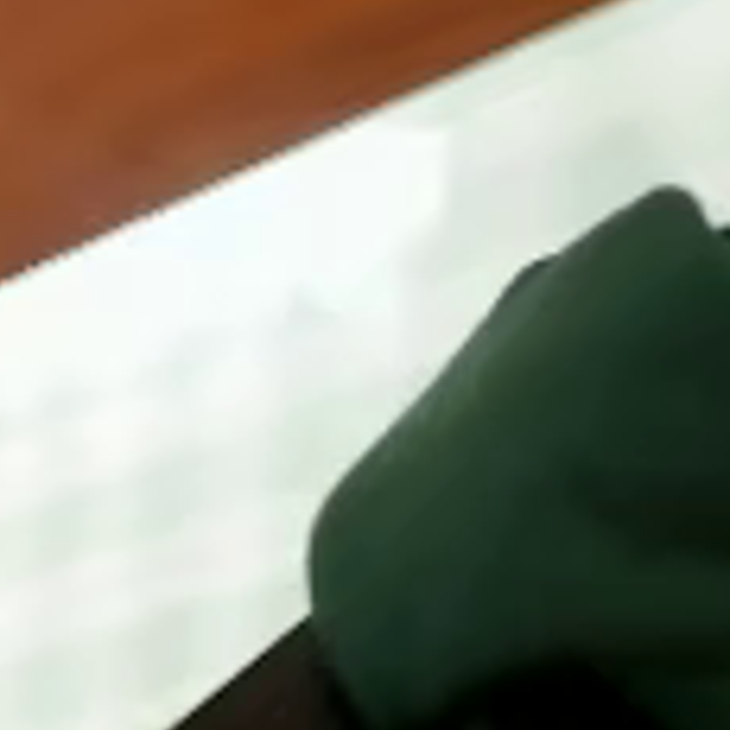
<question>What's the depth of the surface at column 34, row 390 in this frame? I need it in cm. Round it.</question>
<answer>78</answer>
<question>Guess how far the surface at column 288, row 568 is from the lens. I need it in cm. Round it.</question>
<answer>64</answer>
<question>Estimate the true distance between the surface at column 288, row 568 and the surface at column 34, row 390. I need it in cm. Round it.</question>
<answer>21</answer>
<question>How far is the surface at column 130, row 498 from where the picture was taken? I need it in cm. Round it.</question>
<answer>71</answer>
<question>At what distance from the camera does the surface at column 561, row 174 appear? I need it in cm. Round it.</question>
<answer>62</answer>
